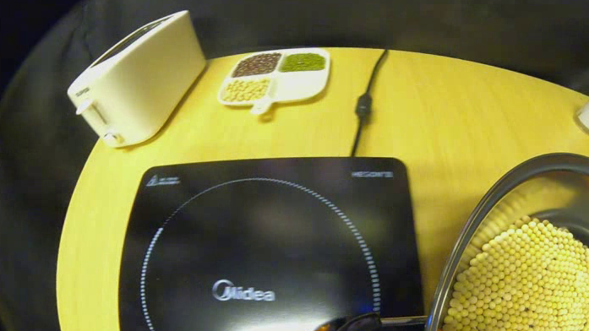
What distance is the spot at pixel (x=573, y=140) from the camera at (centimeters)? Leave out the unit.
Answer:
25.6
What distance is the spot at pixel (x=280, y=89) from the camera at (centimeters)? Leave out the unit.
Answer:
35.1
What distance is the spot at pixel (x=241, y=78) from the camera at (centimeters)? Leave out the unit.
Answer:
38.2
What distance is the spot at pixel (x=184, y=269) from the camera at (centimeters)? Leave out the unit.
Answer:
19.4
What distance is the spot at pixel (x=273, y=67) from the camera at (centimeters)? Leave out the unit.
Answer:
38.6
